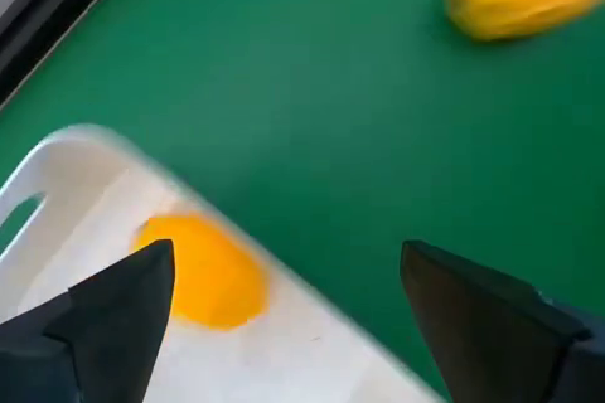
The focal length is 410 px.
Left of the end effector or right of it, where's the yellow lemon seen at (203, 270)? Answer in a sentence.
That's left.
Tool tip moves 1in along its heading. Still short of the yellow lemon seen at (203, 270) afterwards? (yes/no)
yes
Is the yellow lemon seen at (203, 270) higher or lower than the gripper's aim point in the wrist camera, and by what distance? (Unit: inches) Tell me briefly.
Estimate: 1.4in down.
